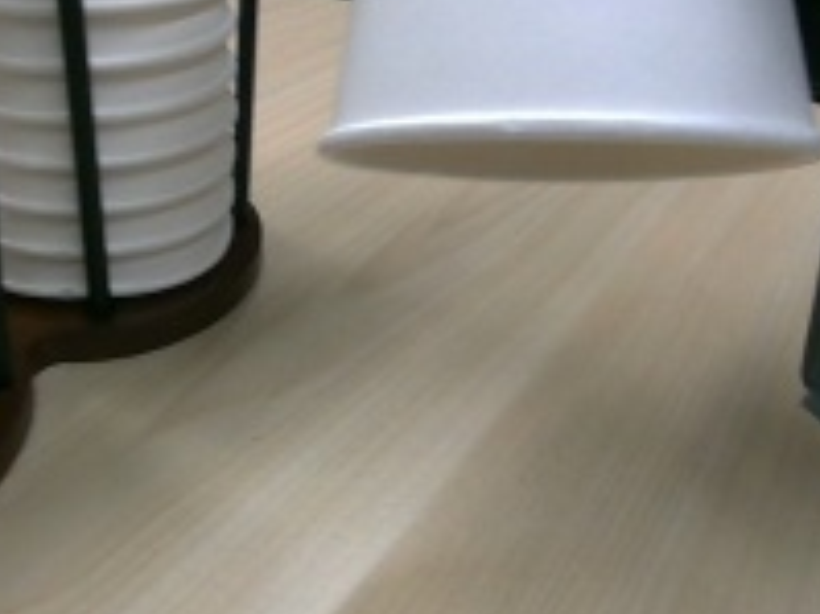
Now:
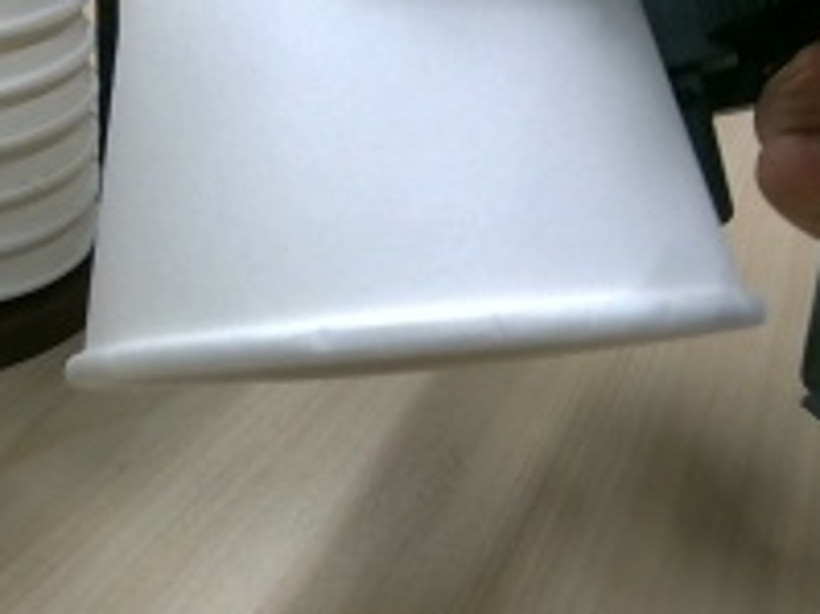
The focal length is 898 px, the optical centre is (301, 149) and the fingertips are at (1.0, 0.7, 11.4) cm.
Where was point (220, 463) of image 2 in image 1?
[345, 438]
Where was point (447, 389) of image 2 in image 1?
[563, 359]
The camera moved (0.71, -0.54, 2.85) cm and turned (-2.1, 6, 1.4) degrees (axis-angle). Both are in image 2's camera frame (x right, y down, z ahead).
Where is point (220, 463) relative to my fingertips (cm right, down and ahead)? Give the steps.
Same point in image 1: (345, 438)
Lens distortion: small
Corrected for the turn = (345, 438) rotated by (2.1, -6, -1.4) degrees = (257, 402)
Shift in y = 402 - 463 = -61 px
Pixels from centre = 402 - 149 = 253 px
Depth = (focal length * move down - pixels from centre * move ahead) / shift = (898 * (-0.54) - 253 * 2.85) / (-61) = (-484.92 - 721.05) / (-61) = -1205.97 / (-61) = 19.8 cm
Right of the camera = (x - centre x) * depth / focal length = (220 - 301) * 19.8 / 898 = -1.8 cm
Down from the camera = (y - centre y) * depth / focal length = (463 - 149) * 19.8 / 898 = 6.9 cm
From the fingertips = (right, down, depth) - fingertips = (-1.8, 6.9, 19.8) - (1.0, 0.7, 11.4) = (-2.8, 6.2, 8.4) cm
Between the fingers? no
